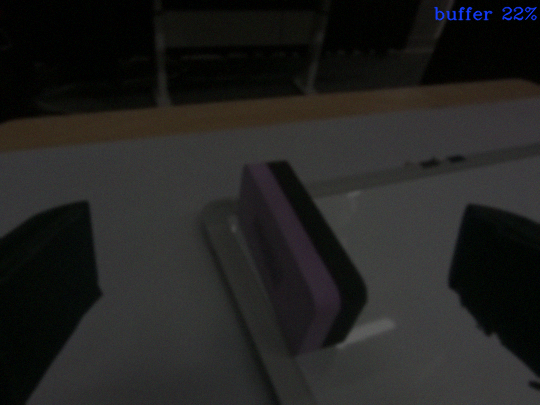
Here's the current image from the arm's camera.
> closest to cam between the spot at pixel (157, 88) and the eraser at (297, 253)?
The nearer to the camera, of the spot at pixel (157, 88) and the eraser at (297, 253), is the eraser at (297, 253).
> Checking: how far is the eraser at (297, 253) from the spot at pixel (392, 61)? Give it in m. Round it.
The eraser at (297, 253) and the spot at pixel (392, 61) are 2.78 m apart.
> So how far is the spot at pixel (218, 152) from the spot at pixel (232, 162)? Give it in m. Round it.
Between the spot at pixel (218, 152) and the spot at pixel (232, 162), the distance is 0.02 m.
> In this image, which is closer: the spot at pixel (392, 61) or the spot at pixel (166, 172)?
Looking at the spot at pixel (392, 61) and the spot at pixel (166, 172), what sits nearer the lens is the spot at pixel (166, 172).
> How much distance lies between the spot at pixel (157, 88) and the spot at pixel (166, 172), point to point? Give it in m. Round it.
From the spot at pixel (157, 88) to the spot at pixel (166, 172) it is 1.63 m.
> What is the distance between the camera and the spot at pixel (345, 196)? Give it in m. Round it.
The distance between the lens and the spot at pixel (345, 196) is 0.30 m.
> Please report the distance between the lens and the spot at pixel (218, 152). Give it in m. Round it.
In camera coordinates, the spot at pixel (218, 152) has a depth of 0.34 m.
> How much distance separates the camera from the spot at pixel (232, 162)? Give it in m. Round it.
Relative to the camera, the spot at pixel (232, 162) sits at a depth of 0.33 m.
